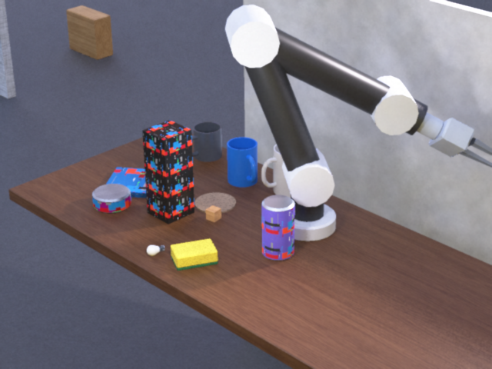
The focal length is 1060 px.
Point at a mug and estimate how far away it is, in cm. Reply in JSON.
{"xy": [207, 141], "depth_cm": 253.7}
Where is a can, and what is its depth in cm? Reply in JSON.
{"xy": [111, 198], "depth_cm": 232.4}
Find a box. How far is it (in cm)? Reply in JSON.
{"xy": [168, 171], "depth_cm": 223.7}
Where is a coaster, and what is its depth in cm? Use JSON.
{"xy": [216, 201], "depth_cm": 237.2}
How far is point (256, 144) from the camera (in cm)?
242.6
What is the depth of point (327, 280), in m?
2.086
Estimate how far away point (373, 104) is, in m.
2.185
